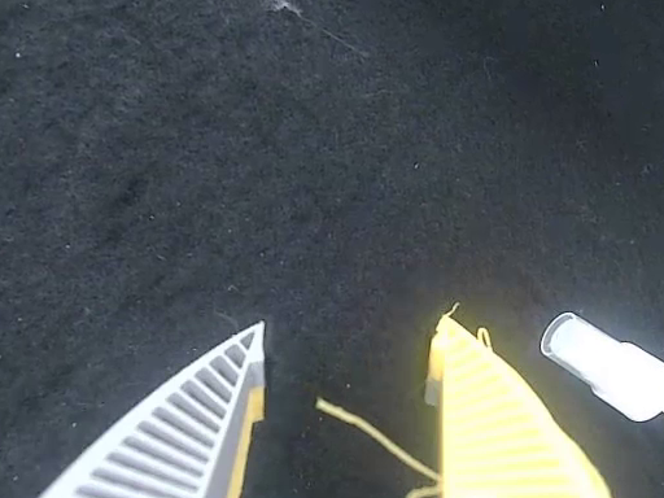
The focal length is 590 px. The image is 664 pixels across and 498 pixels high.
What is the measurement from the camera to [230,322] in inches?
6.85

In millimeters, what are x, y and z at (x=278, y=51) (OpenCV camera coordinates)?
(-19, -70, 210)

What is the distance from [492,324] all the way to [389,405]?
0.158ft

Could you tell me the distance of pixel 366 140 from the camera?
0.690 feet

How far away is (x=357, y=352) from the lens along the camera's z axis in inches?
7.25

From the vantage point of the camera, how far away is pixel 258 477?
0.536ft

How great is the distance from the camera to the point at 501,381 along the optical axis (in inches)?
4.44

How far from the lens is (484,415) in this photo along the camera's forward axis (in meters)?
0.10

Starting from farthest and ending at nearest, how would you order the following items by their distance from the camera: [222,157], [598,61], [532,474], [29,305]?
[598,61] > [222,157] > [29,305] > [532,474]

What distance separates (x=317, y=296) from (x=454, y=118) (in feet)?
0.30

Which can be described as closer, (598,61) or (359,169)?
(359,169)

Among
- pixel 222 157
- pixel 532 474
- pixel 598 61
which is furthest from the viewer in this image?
pixel 598 61

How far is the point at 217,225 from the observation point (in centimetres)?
18.2

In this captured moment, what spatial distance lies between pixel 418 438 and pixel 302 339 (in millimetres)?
47

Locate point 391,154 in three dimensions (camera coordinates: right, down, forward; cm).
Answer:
(2.1, -3.4, 21.2)

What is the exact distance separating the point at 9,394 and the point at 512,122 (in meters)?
0.20

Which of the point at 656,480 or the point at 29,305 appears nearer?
the point at 29,305

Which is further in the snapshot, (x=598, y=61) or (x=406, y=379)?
(x=598, y=61)

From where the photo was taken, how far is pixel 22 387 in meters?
0.15

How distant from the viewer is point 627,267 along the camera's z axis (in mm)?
232

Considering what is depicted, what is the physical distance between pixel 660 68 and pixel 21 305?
0.28 meters

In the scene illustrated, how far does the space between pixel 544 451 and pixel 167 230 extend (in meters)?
0.12

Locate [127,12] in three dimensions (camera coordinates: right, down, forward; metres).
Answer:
(-0.066, -0.077, 0.195)
